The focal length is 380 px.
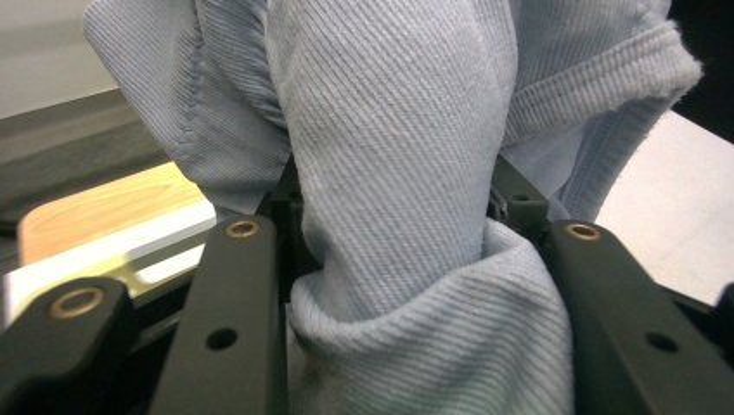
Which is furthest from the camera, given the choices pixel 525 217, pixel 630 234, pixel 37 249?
pixel 630 234

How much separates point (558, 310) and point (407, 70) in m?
0.047

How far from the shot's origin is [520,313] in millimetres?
63

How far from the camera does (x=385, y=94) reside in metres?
0.063

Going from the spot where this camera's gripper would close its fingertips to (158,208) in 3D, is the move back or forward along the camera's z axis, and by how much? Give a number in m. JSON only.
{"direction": "forward", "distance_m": 0.286}

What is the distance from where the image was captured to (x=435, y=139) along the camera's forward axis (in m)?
0.066

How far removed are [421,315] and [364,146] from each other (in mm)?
30

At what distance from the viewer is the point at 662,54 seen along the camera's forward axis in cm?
8.5

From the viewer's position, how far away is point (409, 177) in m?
0.066

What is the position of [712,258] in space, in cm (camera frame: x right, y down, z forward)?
(35.1, 5.2, 37.9)

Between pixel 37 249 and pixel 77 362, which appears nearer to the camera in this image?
pixel 77 362

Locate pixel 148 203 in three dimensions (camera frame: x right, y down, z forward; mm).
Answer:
(-233, -5, 398)

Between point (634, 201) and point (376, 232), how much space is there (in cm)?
46.7

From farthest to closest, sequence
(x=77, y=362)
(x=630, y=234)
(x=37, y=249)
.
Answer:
(x=630, y=234)
(x=37, y=249)
(x=77, y=362)

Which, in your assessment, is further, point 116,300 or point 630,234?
point 630,234

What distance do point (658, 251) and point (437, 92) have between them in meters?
0.432

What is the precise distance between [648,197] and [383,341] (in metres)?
0.487

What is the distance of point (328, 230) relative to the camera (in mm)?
68

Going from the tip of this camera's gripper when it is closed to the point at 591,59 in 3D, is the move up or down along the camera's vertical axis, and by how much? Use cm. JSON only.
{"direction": "up", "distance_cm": 3.0}

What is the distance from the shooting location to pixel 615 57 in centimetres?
8.5

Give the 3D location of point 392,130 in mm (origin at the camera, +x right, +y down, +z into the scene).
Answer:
(4, -13, 64)

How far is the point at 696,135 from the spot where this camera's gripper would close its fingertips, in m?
0.605

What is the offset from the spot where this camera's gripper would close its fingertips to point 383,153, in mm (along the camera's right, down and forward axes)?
(-2, -5, -43)

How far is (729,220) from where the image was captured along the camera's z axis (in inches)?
16.21

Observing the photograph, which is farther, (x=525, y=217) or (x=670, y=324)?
(x=525, y=217)

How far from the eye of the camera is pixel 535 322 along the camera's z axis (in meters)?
0.063
